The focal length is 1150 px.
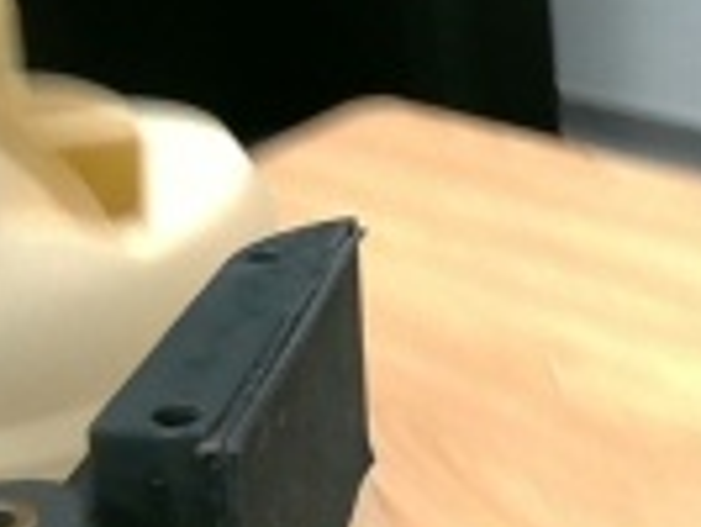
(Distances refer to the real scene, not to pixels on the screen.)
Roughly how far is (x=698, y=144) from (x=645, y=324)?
56.25 inches

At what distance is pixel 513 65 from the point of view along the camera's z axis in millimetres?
1668

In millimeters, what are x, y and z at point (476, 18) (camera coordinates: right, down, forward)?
(185, -355, 1650)

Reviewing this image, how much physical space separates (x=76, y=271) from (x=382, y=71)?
1.53 metres

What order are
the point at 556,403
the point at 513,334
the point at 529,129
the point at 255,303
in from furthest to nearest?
the point at 529,129
the point at 513,334
the point at 556,403
the point at 255,303

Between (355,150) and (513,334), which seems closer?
(513,334)

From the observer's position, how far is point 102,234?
0.28m

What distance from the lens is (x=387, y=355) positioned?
51.5 cm

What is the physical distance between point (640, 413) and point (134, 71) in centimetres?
127.8

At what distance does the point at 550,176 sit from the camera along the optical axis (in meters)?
0.64

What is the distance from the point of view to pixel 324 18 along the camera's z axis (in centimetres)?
179.4

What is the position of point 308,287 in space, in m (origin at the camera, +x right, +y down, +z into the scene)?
(-0.003, 0.002, 0.095)

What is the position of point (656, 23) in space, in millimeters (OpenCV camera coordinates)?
(500, -394, 1818)

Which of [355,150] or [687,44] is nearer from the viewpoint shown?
[355,150]

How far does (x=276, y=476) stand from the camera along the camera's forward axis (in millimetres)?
82

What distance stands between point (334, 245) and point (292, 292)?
0.01m

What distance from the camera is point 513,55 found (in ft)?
5.45

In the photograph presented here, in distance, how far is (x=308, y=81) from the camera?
5.910 feet

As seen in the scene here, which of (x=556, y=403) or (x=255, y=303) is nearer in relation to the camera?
(x=255, y=303)

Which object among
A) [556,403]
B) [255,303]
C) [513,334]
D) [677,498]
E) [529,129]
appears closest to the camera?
[255,303]

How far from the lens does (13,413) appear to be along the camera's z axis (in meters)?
0.27

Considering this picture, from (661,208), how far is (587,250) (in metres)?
0.06

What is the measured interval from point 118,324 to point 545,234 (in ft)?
1.13
